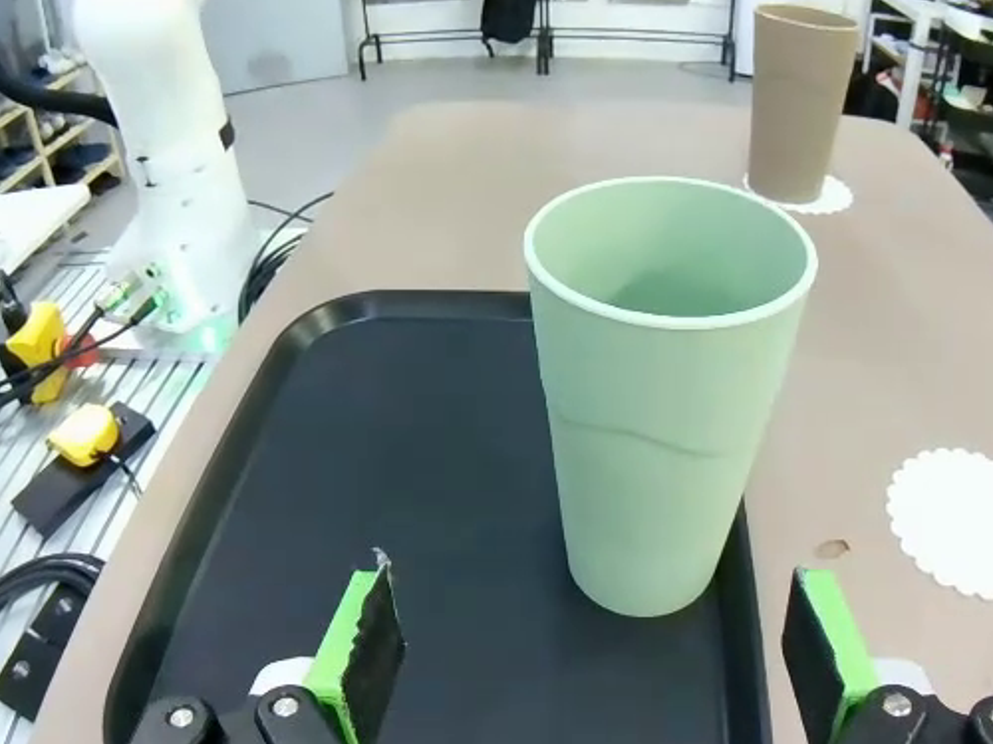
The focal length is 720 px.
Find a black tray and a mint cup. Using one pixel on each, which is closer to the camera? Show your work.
Black tray: pixel (388, 427), depth ≈ 37.5 cm
Mint cup: pixel (672, 282), depth ≈ 25.7 cm
Depths: 25.7 < 37.5
Answer: mint cup
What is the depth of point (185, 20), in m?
0.499
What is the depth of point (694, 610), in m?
0.291
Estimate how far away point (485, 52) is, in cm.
377.4
